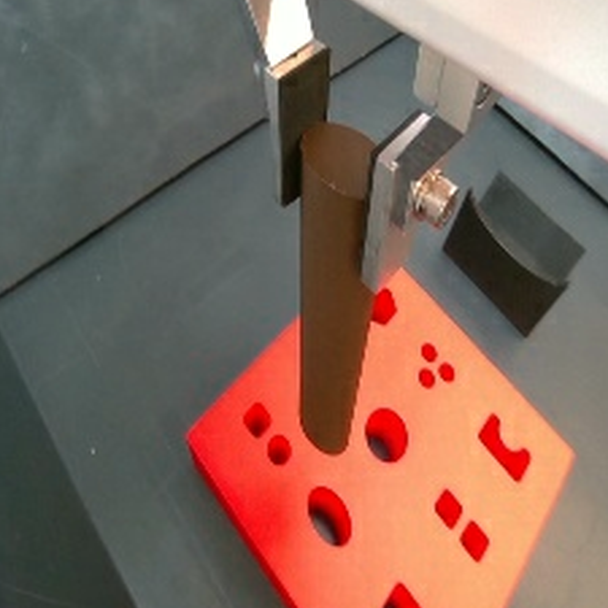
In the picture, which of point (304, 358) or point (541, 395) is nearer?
point (304, 358)

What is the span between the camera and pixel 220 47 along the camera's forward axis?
19.49 inches

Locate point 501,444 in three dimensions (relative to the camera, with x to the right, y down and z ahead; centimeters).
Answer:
(16.6, 8.8, 35.0)

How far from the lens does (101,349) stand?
395mm

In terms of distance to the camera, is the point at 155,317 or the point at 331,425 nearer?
the point at 331,425

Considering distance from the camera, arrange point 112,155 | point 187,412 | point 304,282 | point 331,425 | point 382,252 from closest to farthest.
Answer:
point 382,252 → point 304,282 → point 331,425 → point 187,412 → point 112,155

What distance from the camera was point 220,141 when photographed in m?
0.510

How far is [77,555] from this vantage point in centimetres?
29.4

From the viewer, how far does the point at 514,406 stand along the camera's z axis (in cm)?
36.2

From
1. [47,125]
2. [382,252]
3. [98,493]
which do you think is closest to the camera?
[382,252]

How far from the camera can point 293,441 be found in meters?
0.328

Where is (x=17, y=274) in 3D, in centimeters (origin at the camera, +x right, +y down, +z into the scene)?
(-27.5, -2.1, 40.7)

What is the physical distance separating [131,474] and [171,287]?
0.143 m

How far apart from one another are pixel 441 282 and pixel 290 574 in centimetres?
29.2

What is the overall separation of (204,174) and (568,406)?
439 millimetres

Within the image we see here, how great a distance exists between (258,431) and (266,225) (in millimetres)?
187

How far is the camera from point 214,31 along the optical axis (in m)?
0.489

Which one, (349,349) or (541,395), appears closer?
(349,349)

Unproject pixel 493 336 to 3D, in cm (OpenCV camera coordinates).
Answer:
(20.3, 2.6, 45.0)

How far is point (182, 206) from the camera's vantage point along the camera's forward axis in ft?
1.561

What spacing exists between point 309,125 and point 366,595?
246mm

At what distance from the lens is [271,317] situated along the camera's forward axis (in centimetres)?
43.0

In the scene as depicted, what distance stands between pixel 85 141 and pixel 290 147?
1.193 ft
